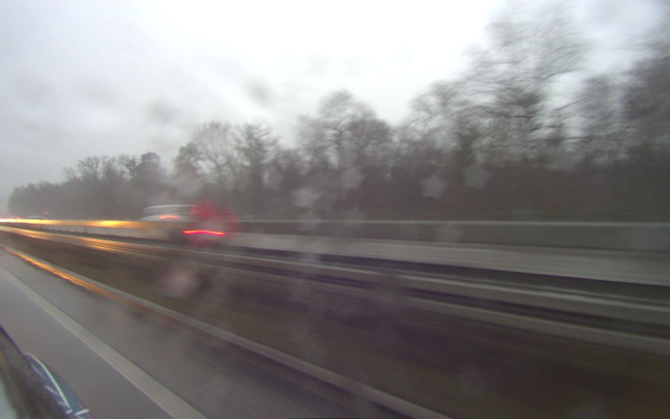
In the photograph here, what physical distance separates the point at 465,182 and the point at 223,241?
26.9m

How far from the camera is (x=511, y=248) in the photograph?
2959 millimetres

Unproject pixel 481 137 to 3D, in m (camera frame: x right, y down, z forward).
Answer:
(12.05, -5.51, 27.73)

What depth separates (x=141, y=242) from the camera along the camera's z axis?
350 inches

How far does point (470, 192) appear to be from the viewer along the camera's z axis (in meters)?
29.2

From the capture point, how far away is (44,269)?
10.0 m

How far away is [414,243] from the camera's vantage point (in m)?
3.54

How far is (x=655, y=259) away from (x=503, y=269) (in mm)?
1238

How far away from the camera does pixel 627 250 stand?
95.1 inches

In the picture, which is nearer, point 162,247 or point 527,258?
point 527,258

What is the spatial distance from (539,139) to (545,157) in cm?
232

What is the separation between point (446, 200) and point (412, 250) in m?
30.1

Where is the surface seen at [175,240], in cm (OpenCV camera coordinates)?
(-363, 72, 818)

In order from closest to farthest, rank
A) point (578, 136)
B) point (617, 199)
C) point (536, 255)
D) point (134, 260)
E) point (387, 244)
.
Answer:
point (617, 199) → point (536, 255) → point (387, 244) → point (134, 260) → point (578, 136)

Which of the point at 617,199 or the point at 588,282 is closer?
the point at 617,199

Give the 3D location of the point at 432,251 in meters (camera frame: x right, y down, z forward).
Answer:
(1.08, 0.44, 3.64)

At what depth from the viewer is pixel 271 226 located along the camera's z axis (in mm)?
5037

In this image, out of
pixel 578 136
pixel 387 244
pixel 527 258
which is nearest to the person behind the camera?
pixel 527 258

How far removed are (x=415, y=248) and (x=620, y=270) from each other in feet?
5.30

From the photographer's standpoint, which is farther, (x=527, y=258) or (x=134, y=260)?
(x=134, y=260)

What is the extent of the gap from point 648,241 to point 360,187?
1410 inches

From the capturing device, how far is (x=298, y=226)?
4651 millimetres

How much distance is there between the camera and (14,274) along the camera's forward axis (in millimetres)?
9163
